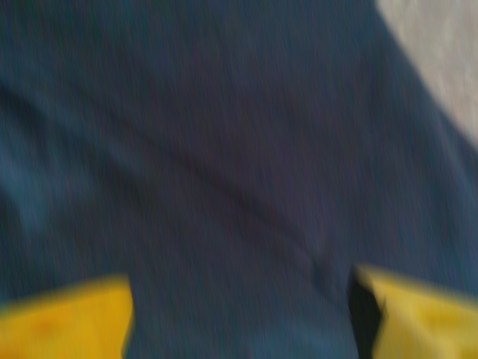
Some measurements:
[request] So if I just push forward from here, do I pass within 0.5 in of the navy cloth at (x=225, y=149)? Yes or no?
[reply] no
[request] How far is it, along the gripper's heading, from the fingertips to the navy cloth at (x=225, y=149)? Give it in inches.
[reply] 2.1 in
